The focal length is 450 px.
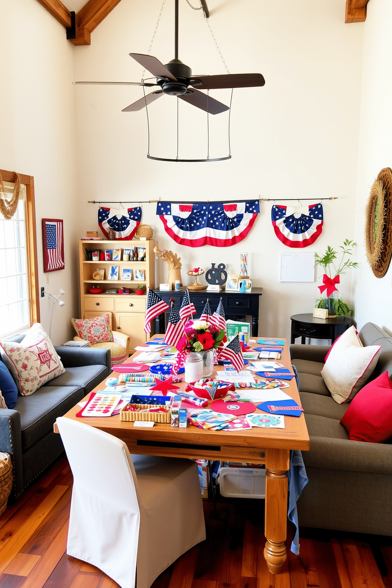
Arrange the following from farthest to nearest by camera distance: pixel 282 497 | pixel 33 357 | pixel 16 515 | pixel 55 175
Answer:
pixel 55 175 > pixel 33 357 > pixel 16 515 > pixel 282 497

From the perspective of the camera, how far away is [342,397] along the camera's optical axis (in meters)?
3.13

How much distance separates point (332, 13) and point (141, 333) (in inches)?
162

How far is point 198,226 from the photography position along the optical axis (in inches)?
210

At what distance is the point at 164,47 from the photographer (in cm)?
519

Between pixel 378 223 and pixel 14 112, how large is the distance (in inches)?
130

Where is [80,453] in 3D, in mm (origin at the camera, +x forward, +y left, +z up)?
(1950, 499, -687)

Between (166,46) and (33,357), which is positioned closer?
(33,357)

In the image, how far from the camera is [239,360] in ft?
9.05

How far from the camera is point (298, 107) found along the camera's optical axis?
5035 millimetres

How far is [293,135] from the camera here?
507 cm

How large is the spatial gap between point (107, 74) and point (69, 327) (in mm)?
2987

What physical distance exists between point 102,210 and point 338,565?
4.41m

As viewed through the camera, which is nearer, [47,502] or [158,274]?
[47,502]

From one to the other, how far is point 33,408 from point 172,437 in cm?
141

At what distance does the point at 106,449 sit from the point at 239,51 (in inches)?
187

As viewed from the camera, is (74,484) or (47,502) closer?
(74,484)

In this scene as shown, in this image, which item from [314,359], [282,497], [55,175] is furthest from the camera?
[55,175]

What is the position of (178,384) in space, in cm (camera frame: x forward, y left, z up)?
(263, 10, -53)

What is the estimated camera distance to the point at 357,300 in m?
4.85

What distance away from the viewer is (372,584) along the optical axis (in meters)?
2.09

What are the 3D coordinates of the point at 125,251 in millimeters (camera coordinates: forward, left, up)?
(5367, 841, 503)

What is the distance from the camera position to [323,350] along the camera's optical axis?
4125mm
